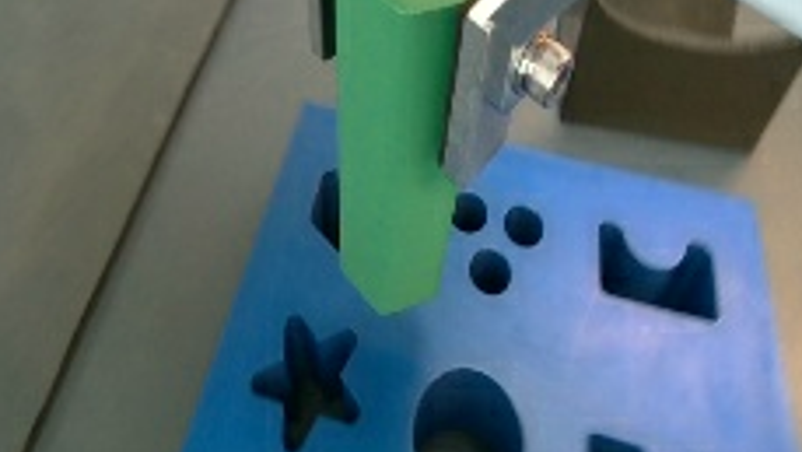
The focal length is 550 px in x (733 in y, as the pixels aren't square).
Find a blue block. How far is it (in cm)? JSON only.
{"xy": [604, 345], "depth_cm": 22.8}
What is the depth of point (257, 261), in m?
0.25
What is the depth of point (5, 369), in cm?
25.5
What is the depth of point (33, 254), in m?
0.28
